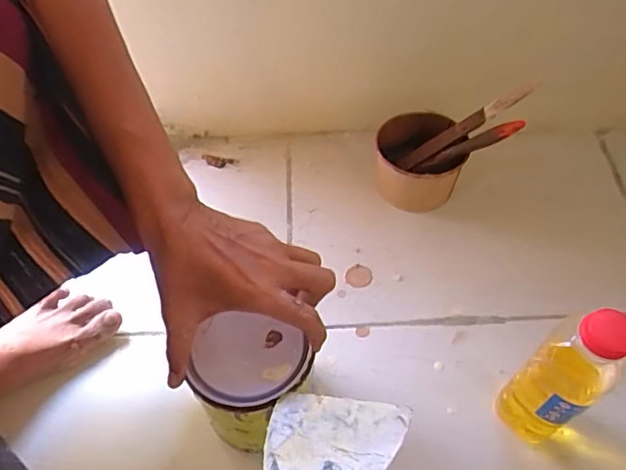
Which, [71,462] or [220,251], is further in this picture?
[71,462]

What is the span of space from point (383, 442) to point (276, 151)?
444 millimetres

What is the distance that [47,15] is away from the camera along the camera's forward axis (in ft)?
0.974

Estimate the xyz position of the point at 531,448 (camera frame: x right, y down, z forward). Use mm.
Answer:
(195, 191, 481)

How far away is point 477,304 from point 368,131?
0.270 metres

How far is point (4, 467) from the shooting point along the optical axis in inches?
18.28

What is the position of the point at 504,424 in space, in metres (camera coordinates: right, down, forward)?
(0.175, 0.173, 0.492)

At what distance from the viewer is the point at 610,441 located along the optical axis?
1.593 ft

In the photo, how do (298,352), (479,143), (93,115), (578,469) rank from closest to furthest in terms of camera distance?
(93,115) → (298,352) → (578,469) → (479,143)

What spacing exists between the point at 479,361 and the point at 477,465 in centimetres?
9.7

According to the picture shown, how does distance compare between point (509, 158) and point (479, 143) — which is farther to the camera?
point (509, 158)

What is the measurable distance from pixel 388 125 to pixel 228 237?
318 mm

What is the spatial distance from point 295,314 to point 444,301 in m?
0.246

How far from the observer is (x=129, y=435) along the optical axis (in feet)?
1.635

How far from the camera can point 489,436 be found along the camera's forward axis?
48.9 cm

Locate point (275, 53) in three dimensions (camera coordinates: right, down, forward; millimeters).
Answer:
(-46, -225, 667)

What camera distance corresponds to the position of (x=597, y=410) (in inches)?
19.53

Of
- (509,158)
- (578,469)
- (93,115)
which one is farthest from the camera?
(509,158)

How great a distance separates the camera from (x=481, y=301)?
0.566 metres

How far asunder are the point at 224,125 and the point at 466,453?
0.483 meters

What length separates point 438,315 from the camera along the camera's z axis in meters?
0.559

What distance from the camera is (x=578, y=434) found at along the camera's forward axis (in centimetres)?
48.7

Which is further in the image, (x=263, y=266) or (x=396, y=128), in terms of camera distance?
(x=396, y=128)
